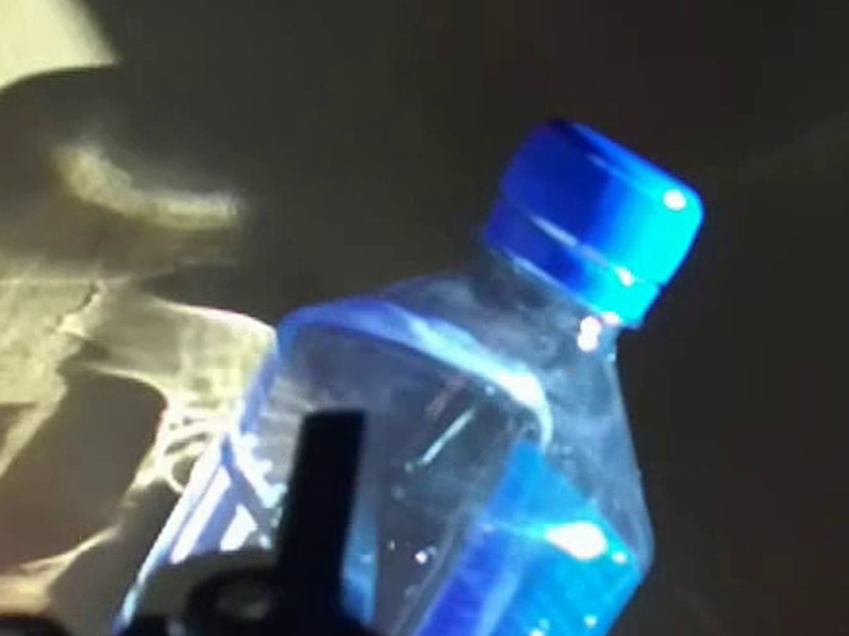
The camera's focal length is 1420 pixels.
Question: What width must the gripper clear to close on the blue cap at (600, 213) in millimeters? Leave out the unit.
Answer: 31

